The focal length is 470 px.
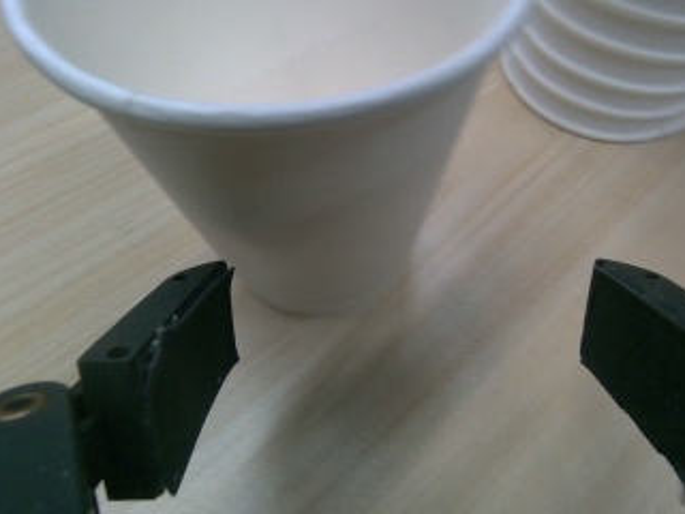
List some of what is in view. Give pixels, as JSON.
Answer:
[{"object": "single paper cup", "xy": [285, 161]}]

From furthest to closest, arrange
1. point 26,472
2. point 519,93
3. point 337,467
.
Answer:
1. point 519,93
2. point 337,467
3. point 26,472

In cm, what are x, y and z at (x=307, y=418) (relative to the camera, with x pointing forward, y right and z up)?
(13.2, -1.0, -4.6)

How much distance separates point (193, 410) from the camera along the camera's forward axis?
0.254 ft

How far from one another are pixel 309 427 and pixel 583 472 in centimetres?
7.5

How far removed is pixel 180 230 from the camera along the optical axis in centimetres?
16.5

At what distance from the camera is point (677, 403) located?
2.65 inches

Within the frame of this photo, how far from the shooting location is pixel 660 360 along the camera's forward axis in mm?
70

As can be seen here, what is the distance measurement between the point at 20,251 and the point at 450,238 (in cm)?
14.7

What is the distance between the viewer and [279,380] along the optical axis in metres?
0.14

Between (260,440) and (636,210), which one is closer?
(260,440)

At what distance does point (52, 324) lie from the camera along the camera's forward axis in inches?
5.85

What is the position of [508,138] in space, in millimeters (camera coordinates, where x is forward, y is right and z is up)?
(182, 66, 47)

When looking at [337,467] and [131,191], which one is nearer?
[337,467]

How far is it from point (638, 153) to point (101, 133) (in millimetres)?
213

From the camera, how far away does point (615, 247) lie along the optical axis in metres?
0.15

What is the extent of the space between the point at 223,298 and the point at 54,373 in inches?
3.32

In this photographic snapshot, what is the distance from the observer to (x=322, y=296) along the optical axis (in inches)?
5.05
